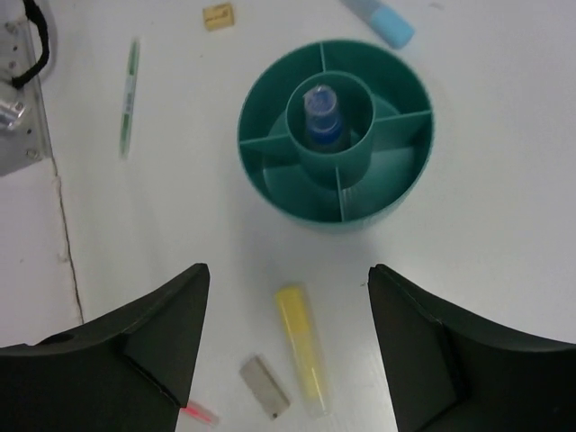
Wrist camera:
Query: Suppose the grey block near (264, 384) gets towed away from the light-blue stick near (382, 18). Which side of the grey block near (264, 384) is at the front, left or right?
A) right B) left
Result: B)
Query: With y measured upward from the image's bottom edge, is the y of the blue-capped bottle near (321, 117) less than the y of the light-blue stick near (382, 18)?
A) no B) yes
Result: B)
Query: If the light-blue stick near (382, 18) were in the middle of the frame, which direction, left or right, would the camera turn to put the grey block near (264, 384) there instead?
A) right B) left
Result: B)
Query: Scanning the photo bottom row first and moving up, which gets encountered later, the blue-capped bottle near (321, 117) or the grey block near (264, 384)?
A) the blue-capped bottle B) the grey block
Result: A)
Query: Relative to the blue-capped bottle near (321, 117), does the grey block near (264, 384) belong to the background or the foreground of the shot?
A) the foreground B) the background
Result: B)
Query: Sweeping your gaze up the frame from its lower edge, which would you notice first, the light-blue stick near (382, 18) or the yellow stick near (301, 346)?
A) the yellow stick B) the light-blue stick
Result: A)
